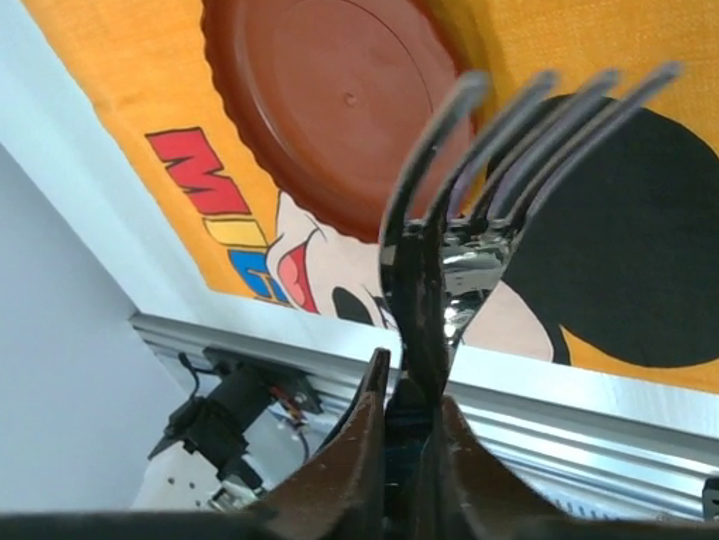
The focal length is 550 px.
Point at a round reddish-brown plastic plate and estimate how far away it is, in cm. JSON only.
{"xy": [333, 72], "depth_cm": 29.5}
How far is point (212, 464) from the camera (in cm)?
58.7
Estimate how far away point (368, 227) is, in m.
0.357
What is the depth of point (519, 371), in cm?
39.7
